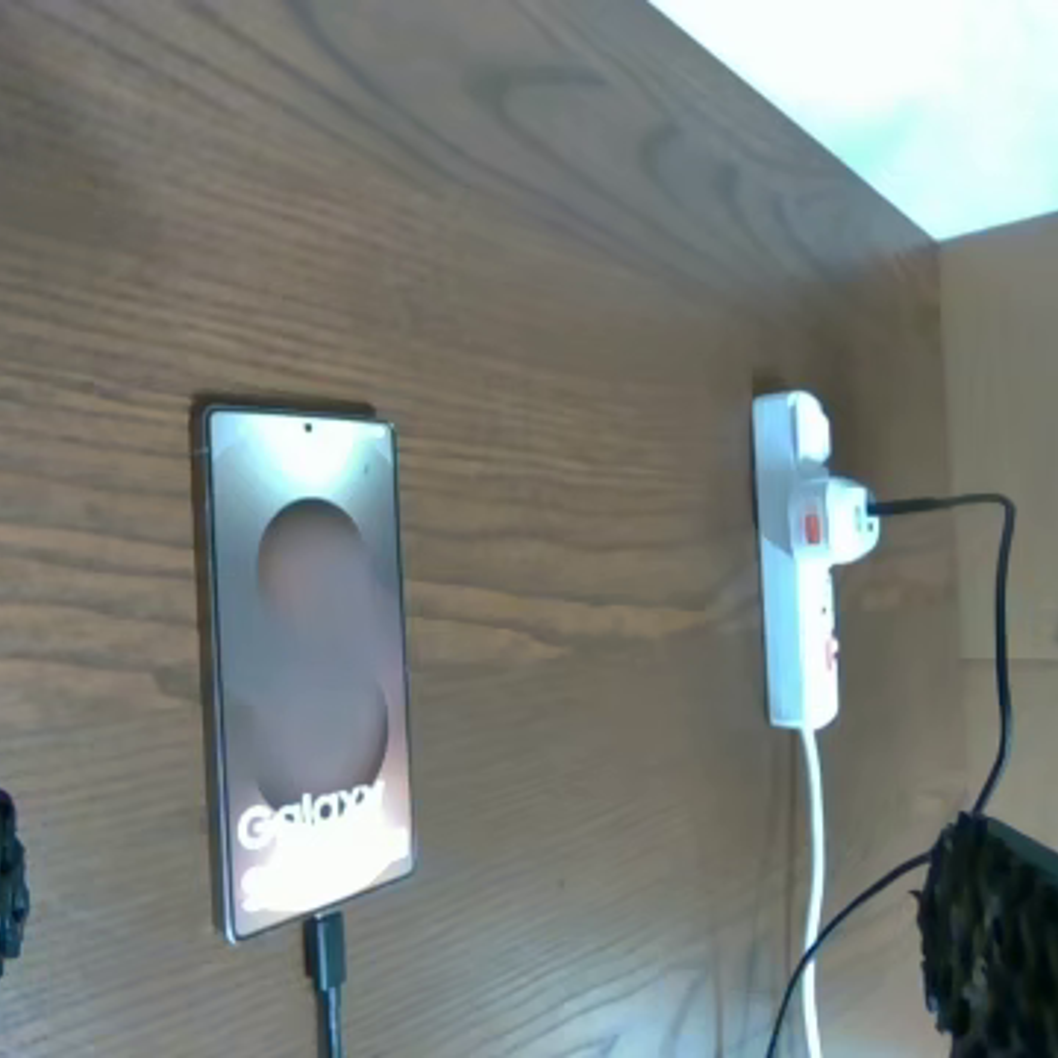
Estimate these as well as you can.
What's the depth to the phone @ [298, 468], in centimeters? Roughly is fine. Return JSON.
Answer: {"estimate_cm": 31}
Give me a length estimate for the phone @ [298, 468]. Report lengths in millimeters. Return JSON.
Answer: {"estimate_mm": 160}
